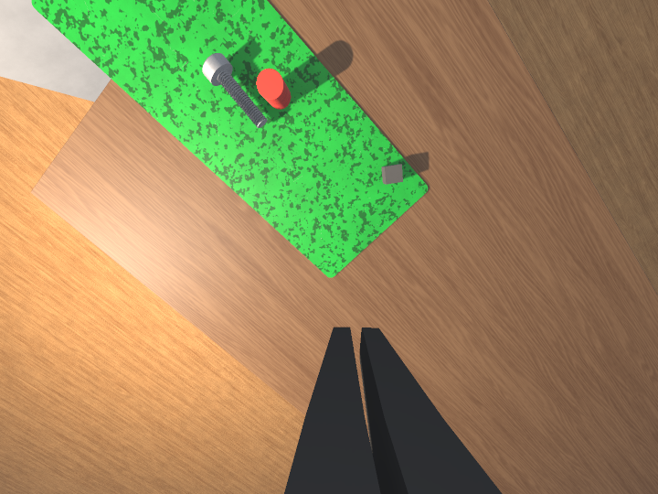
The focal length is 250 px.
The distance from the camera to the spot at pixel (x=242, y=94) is 13.9 in.
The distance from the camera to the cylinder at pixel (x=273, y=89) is 12.7 in.
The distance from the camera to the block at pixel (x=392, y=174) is 15.1 in.
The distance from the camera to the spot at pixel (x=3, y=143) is 45.6 in.
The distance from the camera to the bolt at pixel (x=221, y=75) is 13.6 in.
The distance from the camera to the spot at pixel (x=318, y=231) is 17.3 in.
